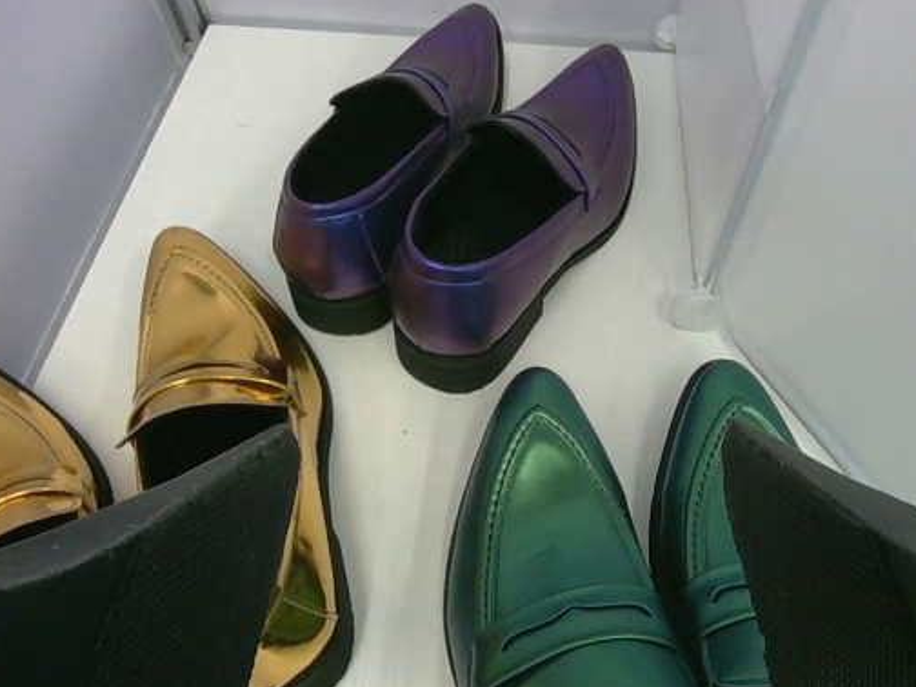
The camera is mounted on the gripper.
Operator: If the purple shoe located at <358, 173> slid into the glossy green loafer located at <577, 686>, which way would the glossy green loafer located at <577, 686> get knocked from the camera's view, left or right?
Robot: right
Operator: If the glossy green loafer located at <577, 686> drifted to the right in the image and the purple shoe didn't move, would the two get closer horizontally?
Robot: no
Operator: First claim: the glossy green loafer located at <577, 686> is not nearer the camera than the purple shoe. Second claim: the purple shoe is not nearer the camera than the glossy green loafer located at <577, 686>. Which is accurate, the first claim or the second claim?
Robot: the second claim
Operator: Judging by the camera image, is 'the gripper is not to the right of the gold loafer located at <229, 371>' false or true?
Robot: false
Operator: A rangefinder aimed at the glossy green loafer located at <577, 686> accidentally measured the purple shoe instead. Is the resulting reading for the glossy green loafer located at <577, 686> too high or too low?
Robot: too high
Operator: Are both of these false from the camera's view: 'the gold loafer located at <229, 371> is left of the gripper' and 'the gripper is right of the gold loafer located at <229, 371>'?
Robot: no
